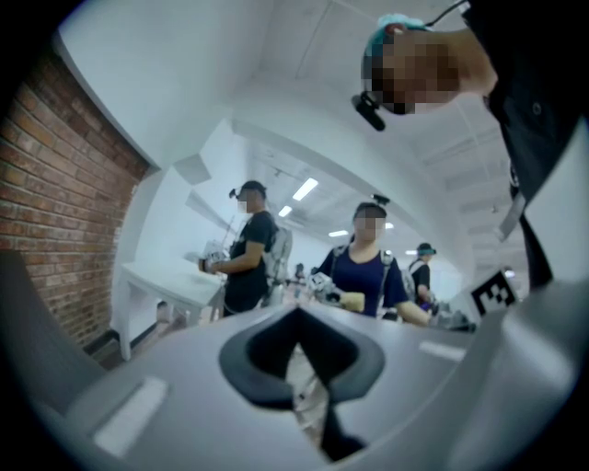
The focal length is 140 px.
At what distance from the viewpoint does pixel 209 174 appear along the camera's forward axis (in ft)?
3.334

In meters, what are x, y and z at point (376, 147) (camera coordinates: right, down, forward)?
(0.993, -1.105, 1.409)

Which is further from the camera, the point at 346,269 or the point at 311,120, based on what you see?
the point at 311,120

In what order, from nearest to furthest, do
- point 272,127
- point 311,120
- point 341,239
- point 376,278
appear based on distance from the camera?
point 376,278
point 272,127
point 311,120
point 341,239

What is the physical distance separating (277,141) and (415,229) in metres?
2.297

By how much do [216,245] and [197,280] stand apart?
4.069 feet

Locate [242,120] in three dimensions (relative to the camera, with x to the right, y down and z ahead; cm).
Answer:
(-46.6, -100.0, 93.7)

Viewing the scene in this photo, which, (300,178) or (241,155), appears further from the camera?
(300,178)

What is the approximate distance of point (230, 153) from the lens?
1.719 m

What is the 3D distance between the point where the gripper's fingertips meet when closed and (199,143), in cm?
115.7

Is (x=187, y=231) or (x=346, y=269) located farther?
(x=187, y=231)

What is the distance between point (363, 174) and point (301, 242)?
15.590 ft

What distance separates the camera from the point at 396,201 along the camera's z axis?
1.431 metres

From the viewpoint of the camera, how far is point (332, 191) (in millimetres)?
3412

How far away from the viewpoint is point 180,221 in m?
1.341

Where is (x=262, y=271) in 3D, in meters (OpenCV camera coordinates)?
(-0.217, 0.227, 0.855)

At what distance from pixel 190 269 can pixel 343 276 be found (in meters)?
1.218

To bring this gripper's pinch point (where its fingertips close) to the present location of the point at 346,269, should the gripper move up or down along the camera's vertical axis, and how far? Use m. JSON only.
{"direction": "down", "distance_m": 0.123}

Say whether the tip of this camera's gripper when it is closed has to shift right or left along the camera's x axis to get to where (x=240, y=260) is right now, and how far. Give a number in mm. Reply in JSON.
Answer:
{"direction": "left", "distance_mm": 334}

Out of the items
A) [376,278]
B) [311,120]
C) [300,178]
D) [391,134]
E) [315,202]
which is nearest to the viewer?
[376,278]

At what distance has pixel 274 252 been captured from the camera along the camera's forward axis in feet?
3.015

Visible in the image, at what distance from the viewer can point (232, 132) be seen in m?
1.058

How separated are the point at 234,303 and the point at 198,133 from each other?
46.70 inches

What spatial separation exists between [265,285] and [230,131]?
1.339m

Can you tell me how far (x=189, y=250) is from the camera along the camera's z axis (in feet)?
5.719

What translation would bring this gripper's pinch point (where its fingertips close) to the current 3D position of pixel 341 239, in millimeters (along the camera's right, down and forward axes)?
(1840, 82, 5418)

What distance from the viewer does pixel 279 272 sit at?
0.920m
